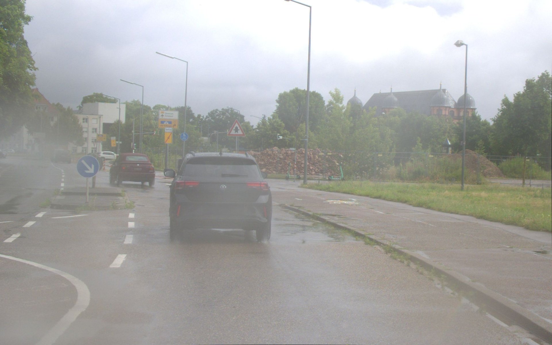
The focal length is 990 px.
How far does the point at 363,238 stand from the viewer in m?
19.4

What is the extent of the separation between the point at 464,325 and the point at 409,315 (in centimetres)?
73

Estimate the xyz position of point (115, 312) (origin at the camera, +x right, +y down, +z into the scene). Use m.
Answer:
(-1.60, 1.43, 9.90)

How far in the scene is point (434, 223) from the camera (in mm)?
22266

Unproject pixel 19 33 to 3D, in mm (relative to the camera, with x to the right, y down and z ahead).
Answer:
(-15292, -8072, 59243)

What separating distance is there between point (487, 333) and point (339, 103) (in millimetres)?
60925

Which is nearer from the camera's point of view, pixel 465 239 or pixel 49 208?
pixel 465 239

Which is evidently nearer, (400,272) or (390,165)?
(400,272)

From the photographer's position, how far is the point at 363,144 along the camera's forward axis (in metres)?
68.8

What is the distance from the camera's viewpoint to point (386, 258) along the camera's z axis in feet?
50.1

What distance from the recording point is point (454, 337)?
8493 millimetres

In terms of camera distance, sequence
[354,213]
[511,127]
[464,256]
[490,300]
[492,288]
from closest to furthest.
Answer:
1. [490,300]
2. [492,288]
3. [464,256]
4. [354,213]
5. [511,127]

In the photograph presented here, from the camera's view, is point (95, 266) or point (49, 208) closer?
point (95, 266)

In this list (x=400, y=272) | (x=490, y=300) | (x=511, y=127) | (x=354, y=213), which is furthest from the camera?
(x=511, y=127)

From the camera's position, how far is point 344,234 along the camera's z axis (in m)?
20.0

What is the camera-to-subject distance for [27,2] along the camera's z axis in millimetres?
58256

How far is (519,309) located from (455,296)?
151 centimetres

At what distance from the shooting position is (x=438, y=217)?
80.4 feet

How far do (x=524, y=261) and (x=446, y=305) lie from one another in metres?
4.31

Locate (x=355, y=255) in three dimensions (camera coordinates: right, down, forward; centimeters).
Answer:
(132, 139, 1597)

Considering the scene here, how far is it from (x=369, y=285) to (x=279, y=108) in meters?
31.7

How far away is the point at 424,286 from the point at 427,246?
17.0ft

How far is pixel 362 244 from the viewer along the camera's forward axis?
1738 cm
